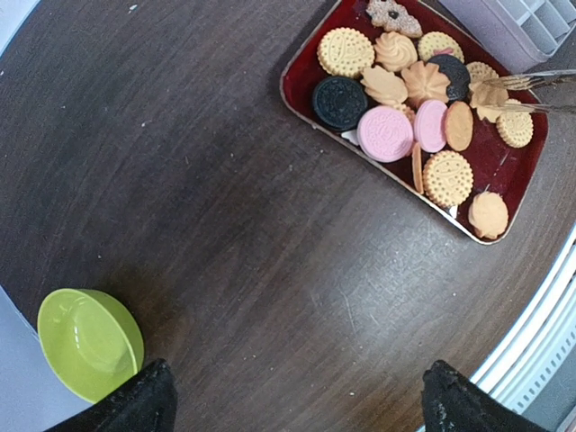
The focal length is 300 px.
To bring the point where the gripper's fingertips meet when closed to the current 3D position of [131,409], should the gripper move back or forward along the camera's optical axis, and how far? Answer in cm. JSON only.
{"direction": "back", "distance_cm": 2.8}

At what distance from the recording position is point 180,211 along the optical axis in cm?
24.6

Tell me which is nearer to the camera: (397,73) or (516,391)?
(397,73)

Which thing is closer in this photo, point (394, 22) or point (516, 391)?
point (394, 22)

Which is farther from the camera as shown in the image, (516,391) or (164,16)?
(516,391)

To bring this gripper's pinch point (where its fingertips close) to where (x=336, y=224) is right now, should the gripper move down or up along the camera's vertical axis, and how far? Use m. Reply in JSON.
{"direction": "up", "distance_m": 0.054}

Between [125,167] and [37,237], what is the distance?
0.141 meters

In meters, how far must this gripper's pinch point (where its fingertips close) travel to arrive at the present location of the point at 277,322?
0.163

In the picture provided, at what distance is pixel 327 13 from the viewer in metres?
0.214

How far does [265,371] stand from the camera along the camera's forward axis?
0.256 m

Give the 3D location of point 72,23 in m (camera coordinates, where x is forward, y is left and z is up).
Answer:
(0.230, 0.258, 0.233)

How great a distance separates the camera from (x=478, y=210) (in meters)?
0.230

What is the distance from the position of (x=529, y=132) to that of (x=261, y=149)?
0.855ft

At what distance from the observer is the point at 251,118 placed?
0.241 meters

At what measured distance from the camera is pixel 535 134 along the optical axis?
0.761 ft

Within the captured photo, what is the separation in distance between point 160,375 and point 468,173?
260mm

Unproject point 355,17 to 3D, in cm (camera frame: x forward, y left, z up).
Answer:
(23.1, -5.5, 19.1)

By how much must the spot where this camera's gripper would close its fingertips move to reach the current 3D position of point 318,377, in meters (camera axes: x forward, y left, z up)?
(0.164, -0.019, -0.088)

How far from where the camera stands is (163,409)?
0.083 metres

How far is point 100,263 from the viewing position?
248 mm

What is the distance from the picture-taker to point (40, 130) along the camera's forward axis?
23.8cm

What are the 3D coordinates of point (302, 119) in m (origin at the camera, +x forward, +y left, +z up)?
(0.241, -0.006, 0.088)

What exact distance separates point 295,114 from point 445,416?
0.230 meters

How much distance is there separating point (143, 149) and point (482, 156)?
310mm

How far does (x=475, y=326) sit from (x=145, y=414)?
0.962 ft
